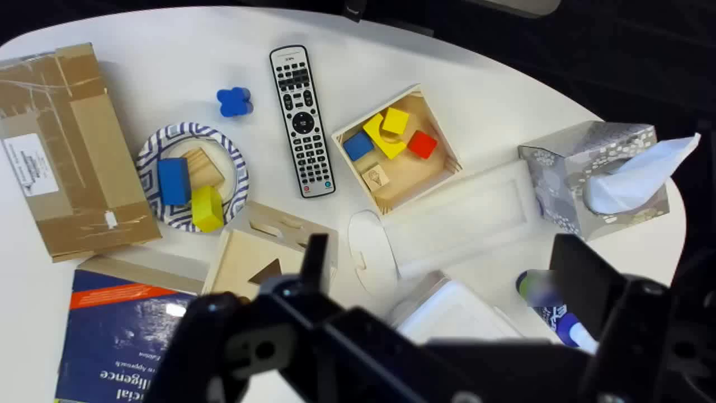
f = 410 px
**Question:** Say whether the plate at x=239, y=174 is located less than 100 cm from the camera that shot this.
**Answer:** Yep

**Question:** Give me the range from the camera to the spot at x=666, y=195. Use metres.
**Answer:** About 0.500 m

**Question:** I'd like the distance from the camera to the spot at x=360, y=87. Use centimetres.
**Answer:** About 57.5 cm

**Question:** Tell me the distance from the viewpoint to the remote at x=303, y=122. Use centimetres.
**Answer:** About 56.3 cm

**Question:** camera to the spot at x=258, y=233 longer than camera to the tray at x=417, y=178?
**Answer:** Nope

